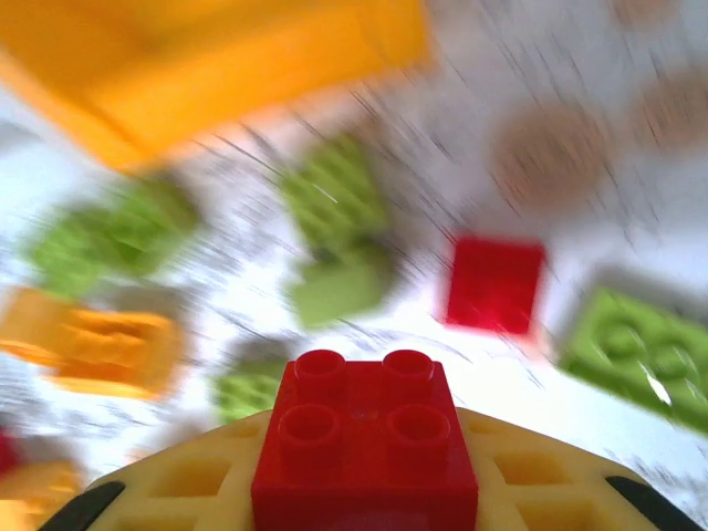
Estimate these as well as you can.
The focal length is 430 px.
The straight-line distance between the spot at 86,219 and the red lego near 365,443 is 6.9 in.
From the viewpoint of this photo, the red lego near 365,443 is 2.6 in away.
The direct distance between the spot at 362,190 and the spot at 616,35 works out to 3.7 in.
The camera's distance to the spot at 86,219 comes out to 7.3 in.
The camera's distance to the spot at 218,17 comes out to 6.5 in.
